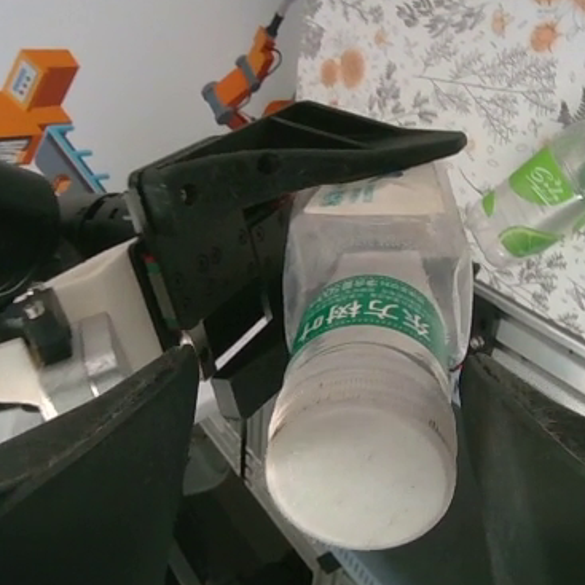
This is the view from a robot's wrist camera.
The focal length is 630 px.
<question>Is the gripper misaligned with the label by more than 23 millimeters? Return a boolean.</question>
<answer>false</answer>
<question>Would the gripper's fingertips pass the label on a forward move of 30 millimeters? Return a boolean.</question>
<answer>true</answer>
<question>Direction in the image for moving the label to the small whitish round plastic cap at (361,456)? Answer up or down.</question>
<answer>down</answer>
